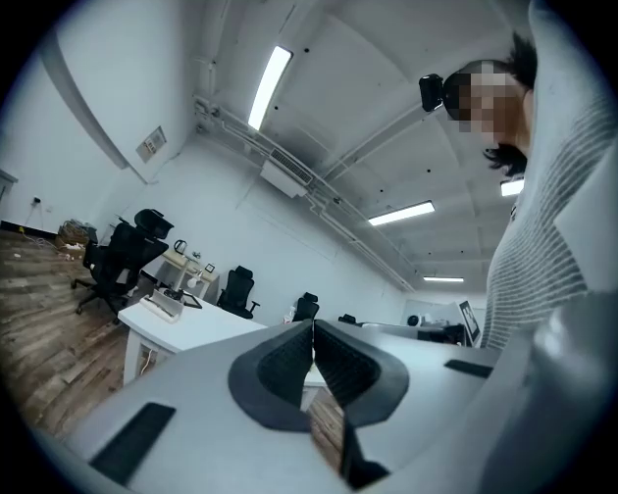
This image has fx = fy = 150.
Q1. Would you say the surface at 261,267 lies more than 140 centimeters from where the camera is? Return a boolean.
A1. True

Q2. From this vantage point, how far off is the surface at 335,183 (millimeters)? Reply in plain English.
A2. Measured from the camera, the surface at 335,183 is 3249 millimeters away.

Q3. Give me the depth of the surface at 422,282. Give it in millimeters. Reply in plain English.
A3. In this image, the depth of the surface at 422,282 is roughly 4428 millimeters.

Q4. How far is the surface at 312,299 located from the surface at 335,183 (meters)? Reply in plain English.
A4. A straight line from the surface at 312,299 to the surface at 335,183 would be 2.705 meters long.

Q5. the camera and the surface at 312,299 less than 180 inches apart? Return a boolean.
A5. True

